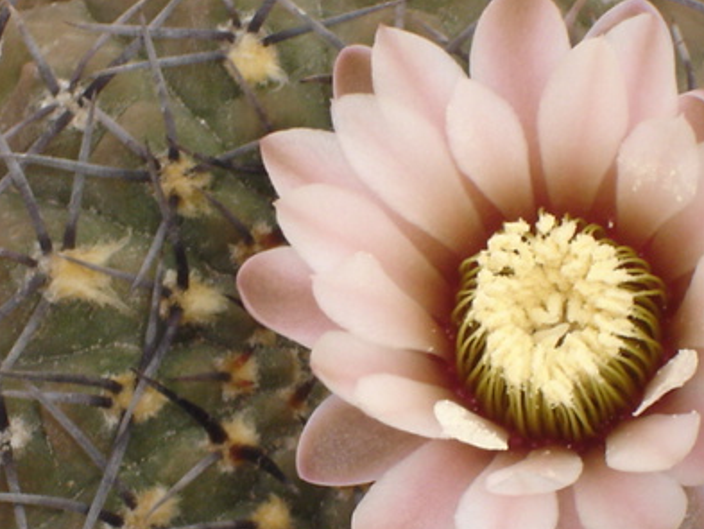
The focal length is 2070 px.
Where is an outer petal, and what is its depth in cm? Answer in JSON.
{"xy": [581, 124], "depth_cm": 16.5}
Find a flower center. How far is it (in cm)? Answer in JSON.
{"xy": [556, 329], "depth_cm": 16.3}
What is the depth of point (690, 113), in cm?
16.2
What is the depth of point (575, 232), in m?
0.17
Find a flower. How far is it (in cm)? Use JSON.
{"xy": [534, 294], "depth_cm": 16.5}
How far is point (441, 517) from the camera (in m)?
0.16
